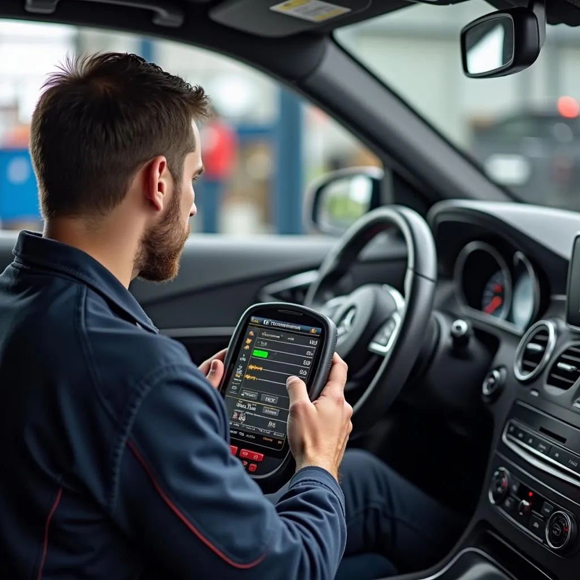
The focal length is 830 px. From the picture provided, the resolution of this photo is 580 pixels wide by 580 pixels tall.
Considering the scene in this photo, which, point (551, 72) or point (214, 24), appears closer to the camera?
point (214, 24)

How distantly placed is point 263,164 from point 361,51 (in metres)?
2.77

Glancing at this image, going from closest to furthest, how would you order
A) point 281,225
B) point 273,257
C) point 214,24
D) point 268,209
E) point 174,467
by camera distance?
point 174,467, point 214,24, point 273,257, point 281,225, point 268,209

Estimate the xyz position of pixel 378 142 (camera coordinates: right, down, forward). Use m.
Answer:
(0.25, -0.42, 2.33)

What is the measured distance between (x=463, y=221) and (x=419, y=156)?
0.97ft

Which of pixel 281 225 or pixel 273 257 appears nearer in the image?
pixel 273 257

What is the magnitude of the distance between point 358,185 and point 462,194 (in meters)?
0.49

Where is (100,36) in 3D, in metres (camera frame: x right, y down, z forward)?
(-1.46, -1.96, 6.37)

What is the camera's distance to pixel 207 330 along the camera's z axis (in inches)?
97.4

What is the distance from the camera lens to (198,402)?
0.95 metres

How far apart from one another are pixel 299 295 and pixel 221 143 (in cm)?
622

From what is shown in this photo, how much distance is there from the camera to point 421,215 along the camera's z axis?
249 cm

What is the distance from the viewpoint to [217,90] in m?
9.34

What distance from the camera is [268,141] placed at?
892 centimetres

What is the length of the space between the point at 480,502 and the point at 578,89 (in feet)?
33.3

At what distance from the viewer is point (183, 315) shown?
2.52 metres

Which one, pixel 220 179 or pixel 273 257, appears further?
pixel 220 179

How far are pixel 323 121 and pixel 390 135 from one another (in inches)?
20.4

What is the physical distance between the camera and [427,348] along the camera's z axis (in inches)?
76.6

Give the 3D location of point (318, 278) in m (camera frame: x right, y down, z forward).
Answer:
(0.08, -0.03, 2.21)

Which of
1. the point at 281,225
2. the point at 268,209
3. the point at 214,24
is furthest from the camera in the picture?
the point at 268,209

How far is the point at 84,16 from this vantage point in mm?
2002

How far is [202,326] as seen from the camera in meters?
2.52
